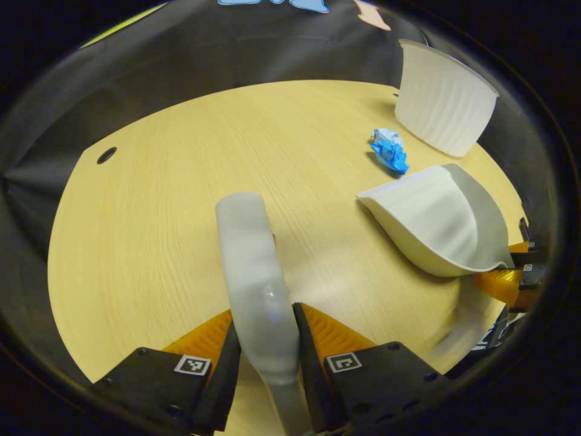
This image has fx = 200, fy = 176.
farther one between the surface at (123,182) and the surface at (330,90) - The surface at (330,90)
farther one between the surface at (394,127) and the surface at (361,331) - The surface at (394,127)
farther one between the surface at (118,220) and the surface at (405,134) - The surface at (405,134)
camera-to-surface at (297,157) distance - 0.24 m
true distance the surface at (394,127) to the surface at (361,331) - 0.41 m
